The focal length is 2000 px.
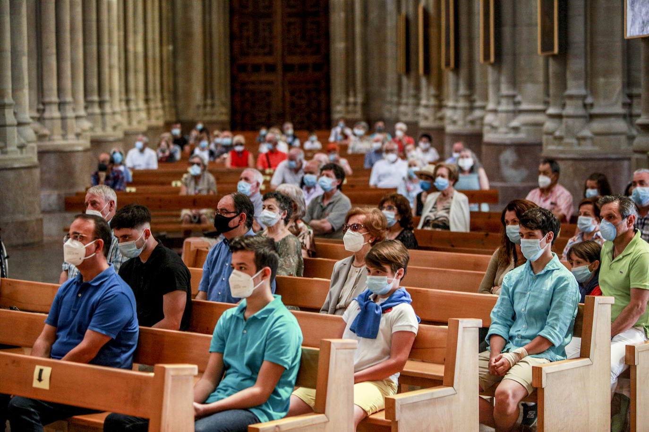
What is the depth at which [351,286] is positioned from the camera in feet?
38.0

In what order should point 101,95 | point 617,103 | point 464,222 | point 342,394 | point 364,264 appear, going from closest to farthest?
point 342,394 → point 364,264 → point 464,222 → point 617,103 → point 101,95

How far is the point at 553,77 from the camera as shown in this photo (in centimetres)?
2837

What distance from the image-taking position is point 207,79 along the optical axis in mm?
62094

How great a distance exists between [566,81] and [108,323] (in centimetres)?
1905

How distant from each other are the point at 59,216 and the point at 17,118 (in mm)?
3389

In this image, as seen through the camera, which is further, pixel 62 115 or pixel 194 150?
pixel 194 150

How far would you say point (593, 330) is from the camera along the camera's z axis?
1021cm

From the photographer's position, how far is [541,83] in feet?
106

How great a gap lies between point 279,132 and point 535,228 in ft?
134

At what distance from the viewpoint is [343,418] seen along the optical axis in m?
8.90

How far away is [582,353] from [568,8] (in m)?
17.1

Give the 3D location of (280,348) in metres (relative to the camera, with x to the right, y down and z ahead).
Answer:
(-0.19, 0.58, 8.76)

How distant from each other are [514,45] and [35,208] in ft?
34.2

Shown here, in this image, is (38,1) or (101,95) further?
(101,95)

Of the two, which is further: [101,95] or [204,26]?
[204,26]

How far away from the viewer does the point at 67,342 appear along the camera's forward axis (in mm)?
10047

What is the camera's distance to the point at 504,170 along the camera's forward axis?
1299 inches

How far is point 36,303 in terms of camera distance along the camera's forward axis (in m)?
12.5

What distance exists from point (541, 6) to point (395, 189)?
11.6 feet

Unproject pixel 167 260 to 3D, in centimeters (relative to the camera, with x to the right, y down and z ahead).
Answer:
(-87, 25, 1105)

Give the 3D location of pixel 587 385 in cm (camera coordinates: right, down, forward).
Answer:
(137, 88, 1037)

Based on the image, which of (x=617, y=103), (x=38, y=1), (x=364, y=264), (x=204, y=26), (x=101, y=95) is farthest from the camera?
(x=204, y=26)
